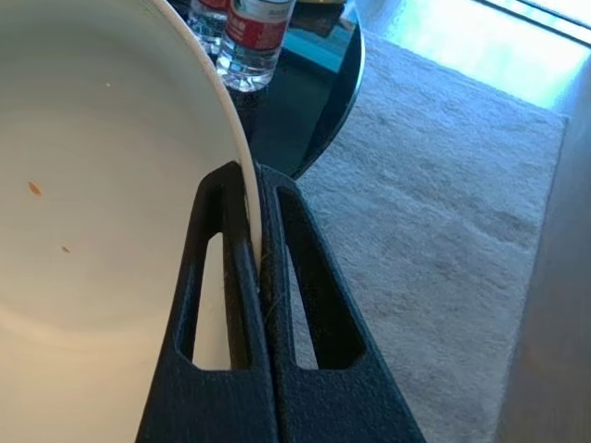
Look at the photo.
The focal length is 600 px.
### how far away is the surface at (129, 145) from the camera in this shot
[centimeters]
15.9

### What's the camera's distance to the surface at (19, 363)? [centimeters]
16.3

### From the camera, how far is the surface at (39, 371)? [centimeters]
16.3

### Of the two, the surface at (313, 191) and the surface at (27, 368), which one is farther back?
surface at (313, 191)

